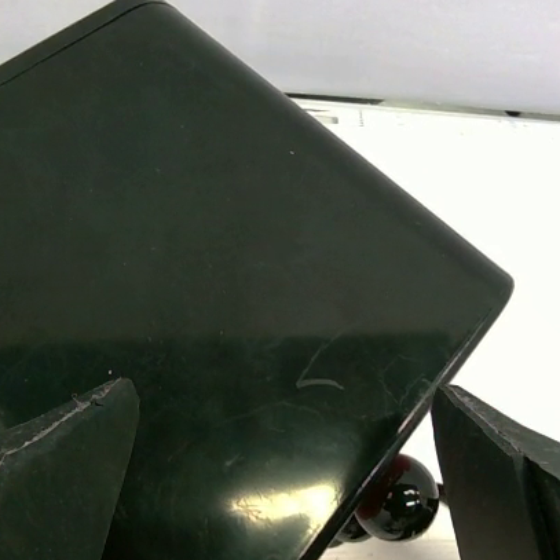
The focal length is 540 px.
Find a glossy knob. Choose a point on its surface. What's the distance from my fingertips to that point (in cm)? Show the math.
Where the fingertips would meet: pixel (282, 396), depth ≈ 14.9 cm
Glossy knob: pixel (399, 508), depth ≈ 18.1 cm
Ahead = object depth − fingertip depth = 18.1 − 14.9 = 3.2 cm
Right of the fingertips ≈ 3.8 cm
Down from the fingertips ≈ 4.1 cm
Straight-line distance = √(ahead² + right² + down²) = √(3.2² + 3.8² + 4.1²) = 6.4 cm
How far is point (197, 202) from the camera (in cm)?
18.4
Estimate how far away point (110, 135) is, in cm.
18.8
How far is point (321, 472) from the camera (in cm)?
15.7
